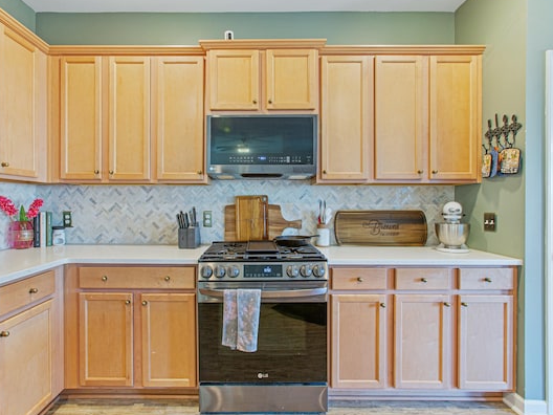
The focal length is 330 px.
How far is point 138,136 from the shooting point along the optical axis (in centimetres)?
243

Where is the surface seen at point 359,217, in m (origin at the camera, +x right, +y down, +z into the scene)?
(0.70, 0.08, 2.76)

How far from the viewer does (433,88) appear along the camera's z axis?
7.96 feet

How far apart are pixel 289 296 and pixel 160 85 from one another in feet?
5.78

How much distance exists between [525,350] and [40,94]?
3.64 meters

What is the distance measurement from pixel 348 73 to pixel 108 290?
2.23 metres

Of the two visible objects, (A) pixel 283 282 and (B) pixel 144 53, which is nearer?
(A) pixel 283 282

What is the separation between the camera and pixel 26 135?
2.22 m

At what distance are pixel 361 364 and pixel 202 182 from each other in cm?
166

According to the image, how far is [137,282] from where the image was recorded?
2.10 metres

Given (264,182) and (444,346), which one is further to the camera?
(264,182)

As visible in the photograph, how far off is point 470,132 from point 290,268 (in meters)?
1.69

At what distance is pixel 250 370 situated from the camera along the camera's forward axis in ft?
6.65

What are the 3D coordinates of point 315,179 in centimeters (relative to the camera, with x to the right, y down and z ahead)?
(30, -21, 249)

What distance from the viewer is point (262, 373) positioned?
6.65ft

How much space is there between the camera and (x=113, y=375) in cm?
211

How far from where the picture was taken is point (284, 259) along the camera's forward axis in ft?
6.68

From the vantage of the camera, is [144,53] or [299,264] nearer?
[299,264]

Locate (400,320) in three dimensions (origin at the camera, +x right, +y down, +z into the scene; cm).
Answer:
(79, 72, 209)

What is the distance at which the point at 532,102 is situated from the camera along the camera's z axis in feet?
6.59

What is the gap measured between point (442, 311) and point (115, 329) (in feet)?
6.86
